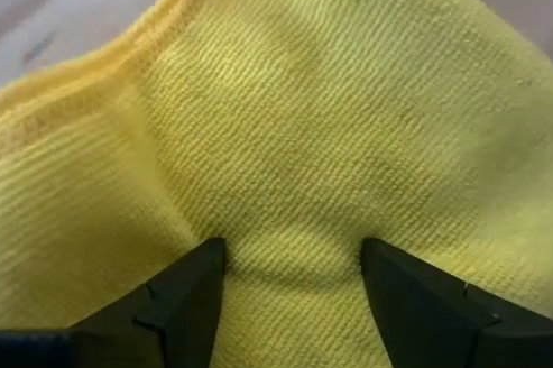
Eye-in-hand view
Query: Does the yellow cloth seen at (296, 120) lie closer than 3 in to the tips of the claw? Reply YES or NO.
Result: YES
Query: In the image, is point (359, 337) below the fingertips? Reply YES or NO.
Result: YES
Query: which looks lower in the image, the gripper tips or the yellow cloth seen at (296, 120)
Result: the gripper tips
